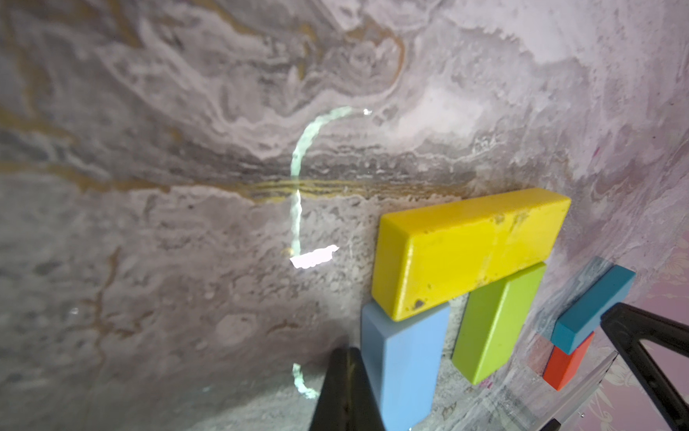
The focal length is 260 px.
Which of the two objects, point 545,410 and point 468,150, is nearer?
point 468,150

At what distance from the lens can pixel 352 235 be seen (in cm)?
7.8

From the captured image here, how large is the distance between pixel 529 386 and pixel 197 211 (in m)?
0.327

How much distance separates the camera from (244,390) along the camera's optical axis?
8.1 cm

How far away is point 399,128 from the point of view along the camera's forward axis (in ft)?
0.237

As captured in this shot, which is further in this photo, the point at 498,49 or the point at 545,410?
the point at 545,410

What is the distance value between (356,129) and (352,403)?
6.7 cm

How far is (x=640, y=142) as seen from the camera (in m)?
0.162

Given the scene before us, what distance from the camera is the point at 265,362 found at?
3.17 inches

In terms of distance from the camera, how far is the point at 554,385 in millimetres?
252

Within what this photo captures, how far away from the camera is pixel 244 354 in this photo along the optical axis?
0.076 meters

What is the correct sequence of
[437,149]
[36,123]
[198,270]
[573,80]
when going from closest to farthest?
[36,123], [198,270], [437,149], [573,80]

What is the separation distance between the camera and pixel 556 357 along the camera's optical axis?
243 mm

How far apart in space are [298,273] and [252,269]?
13mm

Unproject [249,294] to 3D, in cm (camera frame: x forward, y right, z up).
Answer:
(6.9, -2.5, -1.9)

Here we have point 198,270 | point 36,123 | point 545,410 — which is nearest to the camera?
point 36,123

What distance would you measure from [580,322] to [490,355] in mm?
143

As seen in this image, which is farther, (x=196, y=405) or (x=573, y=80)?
(x=573, y=80)

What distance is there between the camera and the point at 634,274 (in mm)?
231

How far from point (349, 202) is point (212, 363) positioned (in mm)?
55

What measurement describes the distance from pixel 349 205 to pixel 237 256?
0.032 m

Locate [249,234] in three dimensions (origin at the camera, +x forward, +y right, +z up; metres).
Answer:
(0.063, -0.023, -0.004)

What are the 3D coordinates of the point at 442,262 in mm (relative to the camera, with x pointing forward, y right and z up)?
(81, 30, -14)
